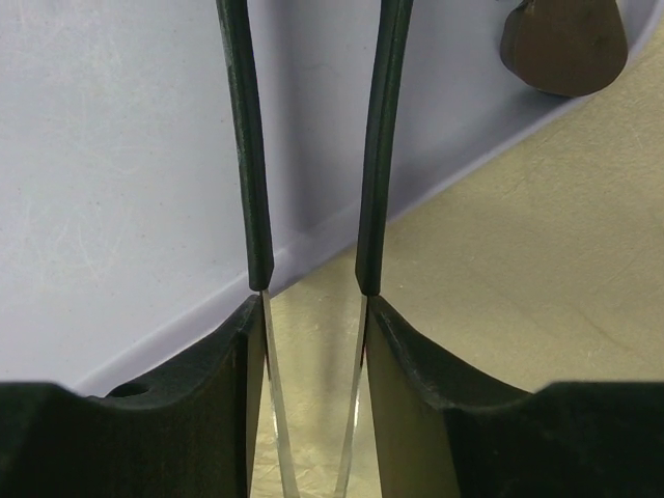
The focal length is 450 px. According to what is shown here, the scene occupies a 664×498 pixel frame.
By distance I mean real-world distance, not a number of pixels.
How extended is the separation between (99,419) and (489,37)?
0.146 metres

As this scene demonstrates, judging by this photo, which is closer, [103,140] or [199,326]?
[103,140]

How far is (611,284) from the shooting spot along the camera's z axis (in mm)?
179

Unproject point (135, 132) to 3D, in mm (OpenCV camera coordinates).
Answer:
(-63, -37, 142)

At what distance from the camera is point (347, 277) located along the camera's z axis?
169mm

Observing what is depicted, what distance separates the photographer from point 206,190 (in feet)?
0.496

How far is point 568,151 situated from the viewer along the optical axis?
0.519 ft

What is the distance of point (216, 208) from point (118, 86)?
0.047 meters

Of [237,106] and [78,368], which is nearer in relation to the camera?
[237,106]

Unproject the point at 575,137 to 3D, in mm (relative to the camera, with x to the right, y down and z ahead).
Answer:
(84, -38, 157)

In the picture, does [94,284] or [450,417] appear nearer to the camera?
[450,417]

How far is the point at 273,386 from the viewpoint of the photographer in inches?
7.29

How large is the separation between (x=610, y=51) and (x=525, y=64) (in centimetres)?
2.5

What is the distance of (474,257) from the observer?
0.170 meters

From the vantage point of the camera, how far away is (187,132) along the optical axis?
144 mm

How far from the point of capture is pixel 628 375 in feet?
0.642

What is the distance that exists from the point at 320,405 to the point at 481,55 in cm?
14.5
